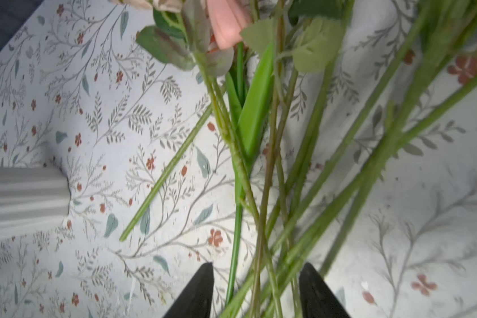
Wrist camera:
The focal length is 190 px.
[request] how far forward along the gripper's pointing direction is the white ribbed vase relative to the finger tips
[reply] 135 mm
[request] What's the approach-axis offset to the stem near (x=169, y=167) from the fingertips?
[reply] 108 mm
[request] Should the TCP slide left or right to align with the white ribbed vase?
[reply] left
[request] Sideways and up-down adjustment to point the claw at the stem near (x=169, y=167)?
[reply] left by 85 mm, up by 0 mm
